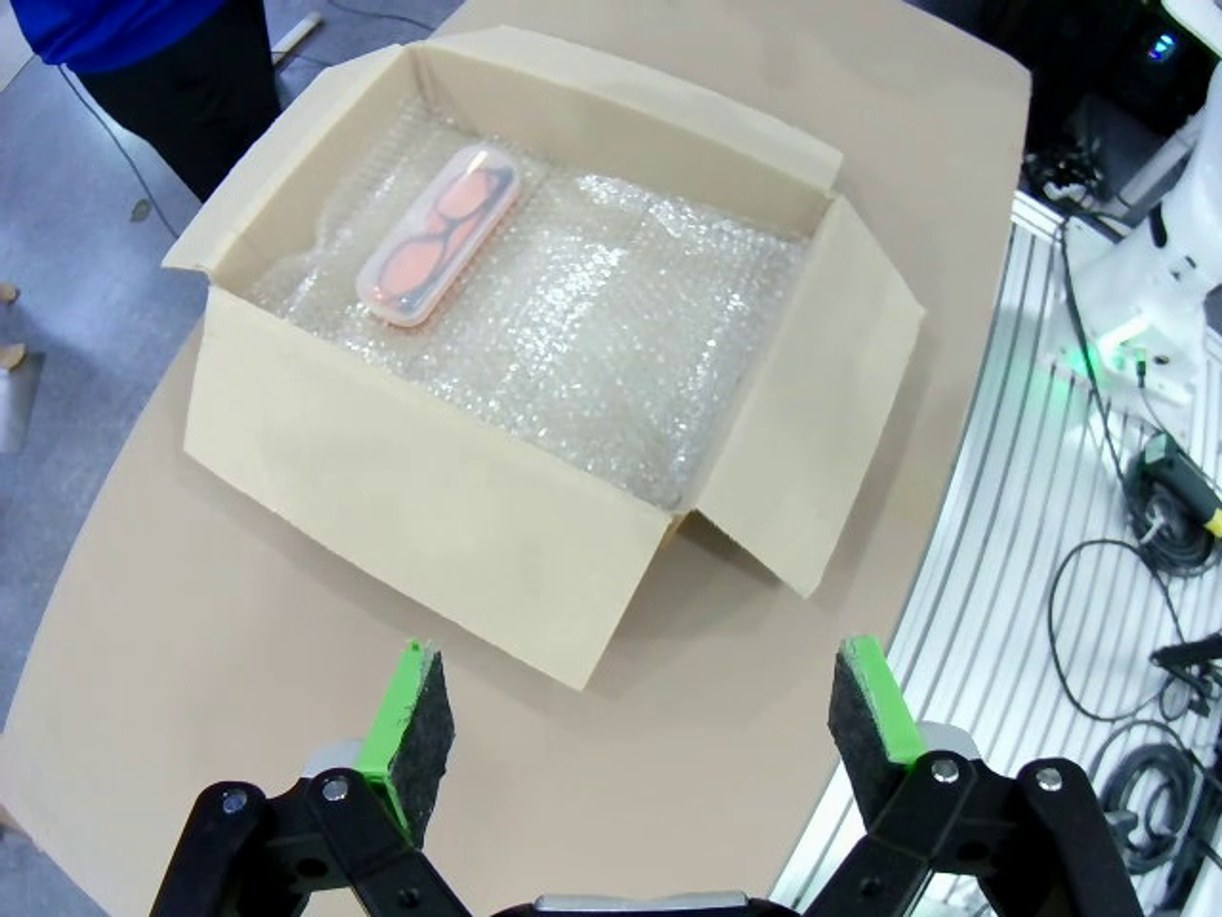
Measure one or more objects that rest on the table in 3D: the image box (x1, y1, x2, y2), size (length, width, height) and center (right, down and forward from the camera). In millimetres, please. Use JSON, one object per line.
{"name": "open cardboard box", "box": [164, 29, 922, 688], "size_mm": [518, 440, 106], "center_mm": [-56, -123, 459]}

